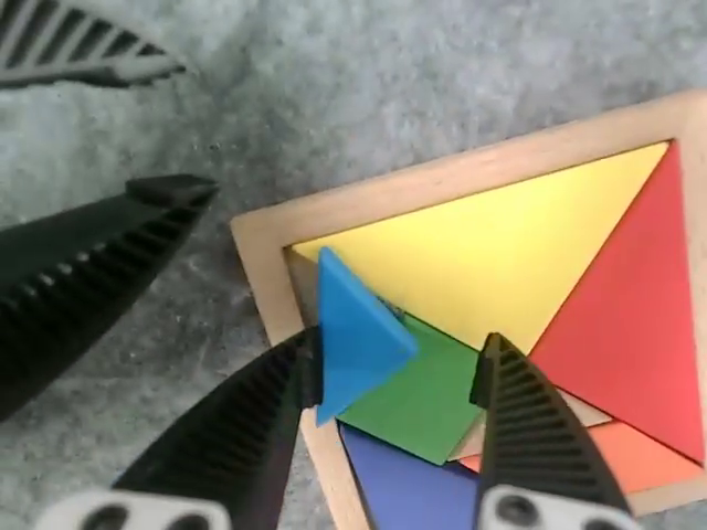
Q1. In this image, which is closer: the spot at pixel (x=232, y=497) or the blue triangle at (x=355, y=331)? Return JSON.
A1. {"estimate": "spot at pixel (x=232, y=497)"}

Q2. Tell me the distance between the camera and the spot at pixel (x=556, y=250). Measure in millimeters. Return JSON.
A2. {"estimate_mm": 130}

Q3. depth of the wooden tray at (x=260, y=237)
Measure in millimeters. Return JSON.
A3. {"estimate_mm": 129}

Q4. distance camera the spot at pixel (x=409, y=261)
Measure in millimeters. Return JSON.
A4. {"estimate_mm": 130}

